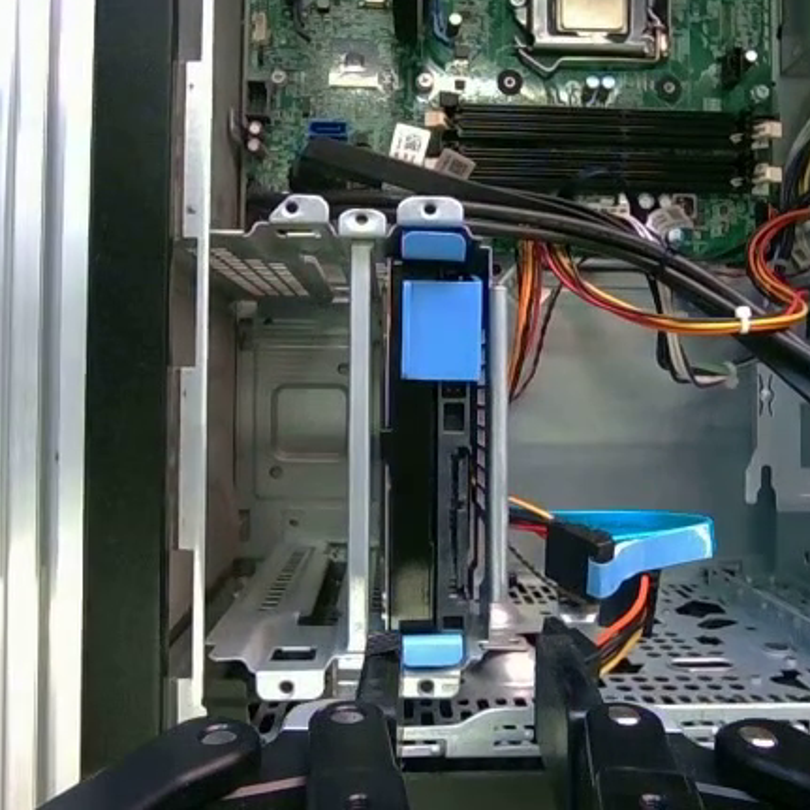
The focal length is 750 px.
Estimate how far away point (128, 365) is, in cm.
17.4
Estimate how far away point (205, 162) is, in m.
0.183
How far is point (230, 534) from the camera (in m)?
0.316
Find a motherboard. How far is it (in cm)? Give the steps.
Pixel: (547, 49)
Edge pixels: (247, 81), (771, 81)
Size in the image = 771 - 247 = 524 px
True size ≈ 24.3 cm
Depth = focal length · true size / size in the image = 750 · 24.3 / 524 = 34.8 cm
